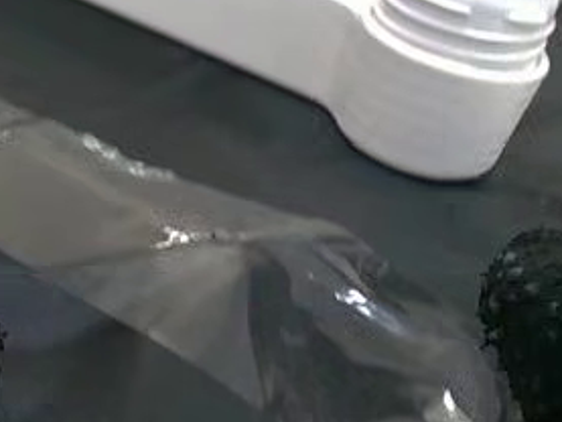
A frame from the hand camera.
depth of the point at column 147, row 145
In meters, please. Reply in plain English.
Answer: The distance between the lens and the point at column 147, row 145 is 0.262 m.
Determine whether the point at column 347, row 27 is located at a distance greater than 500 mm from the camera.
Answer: no
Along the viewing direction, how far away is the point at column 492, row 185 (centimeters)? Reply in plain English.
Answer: From the lens, the point at column 492, row 185 is about 29.4 cm away.
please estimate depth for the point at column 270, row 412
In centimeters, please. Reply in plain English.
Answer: From the lens, the point at column 270, row 412 is about 18.7 cm away.
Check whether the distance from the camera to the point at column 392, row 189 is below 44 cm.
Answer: yes
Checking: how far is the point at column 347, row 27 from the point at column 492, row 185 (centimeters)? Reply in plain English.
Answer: The point at column 492, row 185 lies at a distance from the point at column 347, row 27 of about 7.3 cm.
